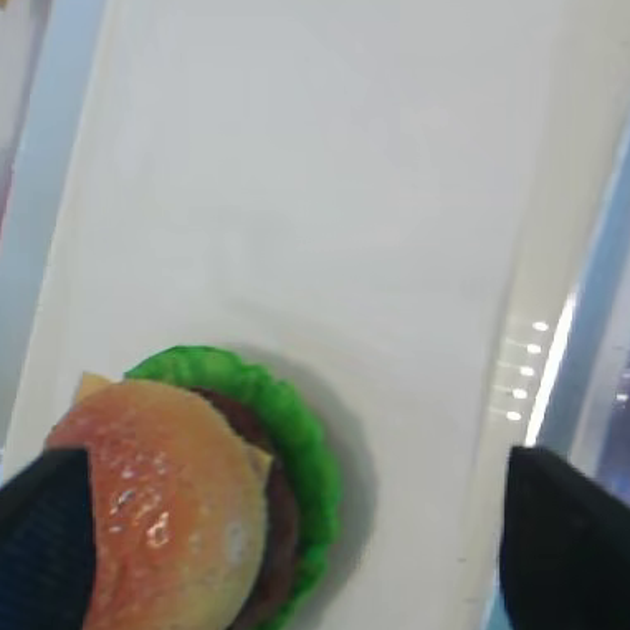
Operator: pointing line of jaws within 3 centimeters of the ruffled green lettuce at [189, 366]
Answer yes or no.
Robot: No.
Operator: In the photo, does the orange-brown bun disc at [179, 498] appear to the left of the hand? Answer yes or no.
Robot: Yes.
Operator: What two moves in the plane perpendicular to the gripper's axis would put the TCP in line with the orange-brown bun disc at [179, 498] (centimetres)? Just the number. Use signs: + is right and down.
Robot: (-3.5, 6.9)
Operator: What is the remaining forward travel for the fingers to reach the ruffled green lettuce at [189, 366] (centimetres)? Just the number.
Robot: 18.4
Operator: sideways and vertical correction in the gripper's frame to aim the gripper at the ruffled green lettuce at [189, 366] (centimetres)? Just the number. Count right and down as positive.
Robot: (-4.1, 6.0)
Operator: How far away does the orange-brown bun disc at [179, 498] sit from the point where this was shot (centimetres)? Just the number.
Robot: 24.7
